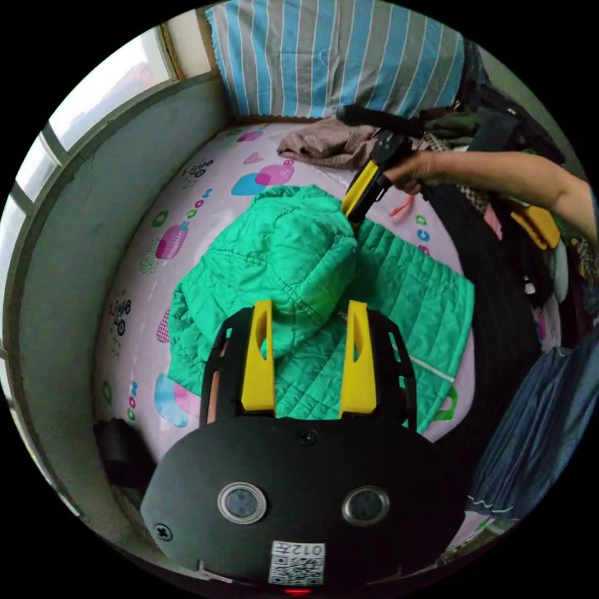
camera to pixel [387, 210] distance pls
0.369 m.
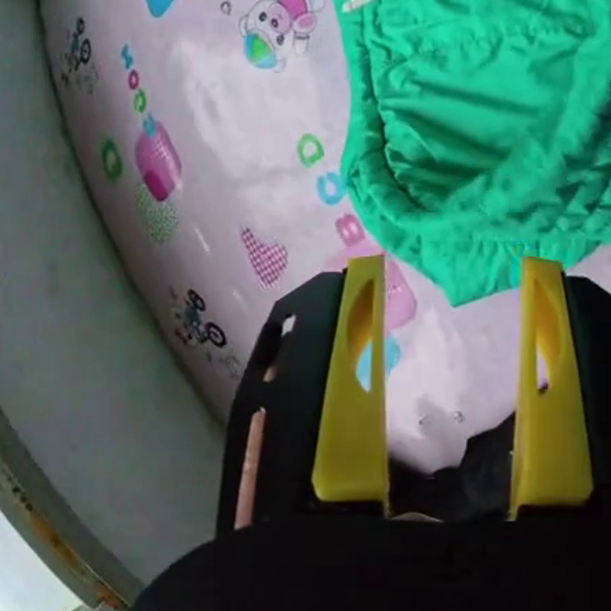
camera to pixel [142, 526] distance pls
0.631 m.
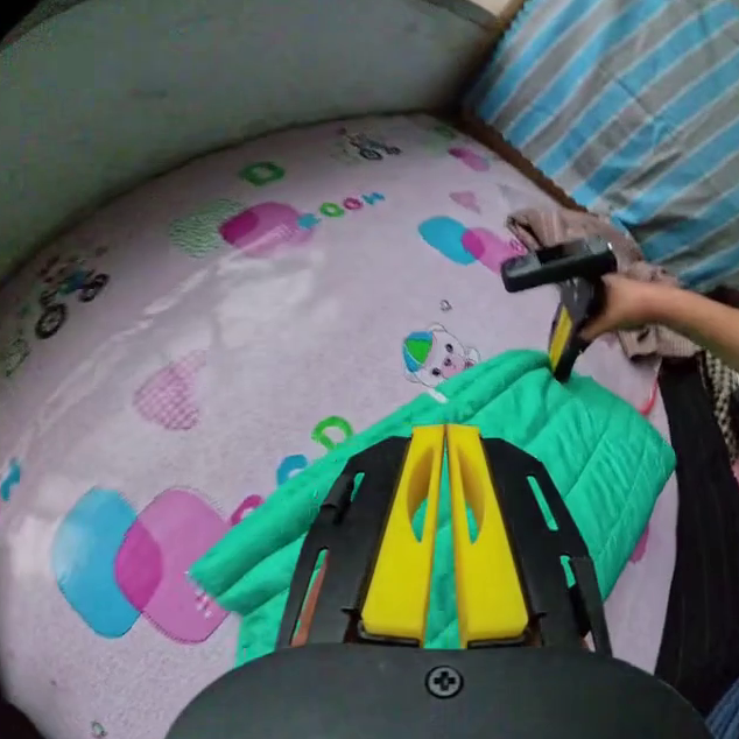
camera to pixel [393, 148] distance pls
0.640 m.
